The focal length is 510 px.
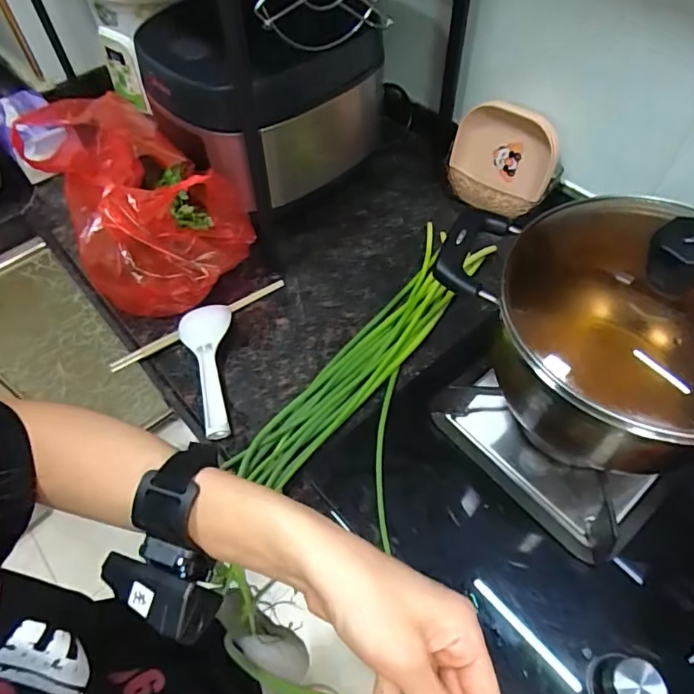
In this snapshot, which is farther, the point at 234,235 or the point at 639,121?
the point at 639,121

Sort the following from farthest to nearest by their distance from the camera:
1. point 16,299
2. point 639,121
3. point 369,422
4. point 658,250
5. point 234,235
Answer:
point 16,299, point 639,121, point 234,235, point 369,422, point 658,250

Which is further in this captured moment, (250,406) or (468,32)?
(468,32)

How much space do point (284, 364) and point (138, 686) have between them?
0.339 metres

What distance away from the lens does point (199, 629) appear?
0.280 m

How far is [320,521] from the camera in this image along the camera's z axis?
271 mm

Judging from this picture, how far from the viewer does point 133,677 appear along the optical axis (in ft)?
1.118

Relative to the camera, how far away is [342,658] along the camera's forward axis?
107.9 centimetres

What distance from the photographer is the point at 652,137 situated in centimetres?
70.9

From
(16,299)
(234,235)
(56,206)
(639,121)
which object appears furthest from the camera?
(16,299)

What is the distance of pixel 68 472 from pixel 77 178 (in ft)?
1.790

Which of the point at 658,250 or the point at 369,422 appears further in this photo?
the point at 369,422

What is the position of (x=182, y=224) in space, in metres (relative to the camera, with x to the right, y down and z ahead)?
(-0.192, -0.143, 0.600)

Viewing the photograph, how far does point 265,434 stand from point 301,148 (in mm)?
524

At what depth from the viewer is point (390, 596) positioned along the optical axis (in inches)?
9.83

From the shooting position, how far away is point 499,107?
63.7 cm

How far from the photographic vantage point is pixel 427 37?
768 millimetres

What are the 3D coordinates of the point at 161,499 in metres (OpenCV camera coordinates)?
(-0.101, 0.083, 0.279)

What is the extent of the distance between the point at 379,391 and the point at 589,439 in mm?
235

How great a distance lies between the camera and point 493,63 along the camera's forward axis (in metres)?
0.709

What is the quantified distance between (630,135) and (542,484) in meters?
0.519

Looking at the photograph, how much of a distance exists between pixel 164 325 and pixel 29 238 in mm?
318

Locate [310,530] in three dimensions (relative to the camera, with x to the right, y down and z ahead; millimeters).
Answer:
(-19, 94, 264)
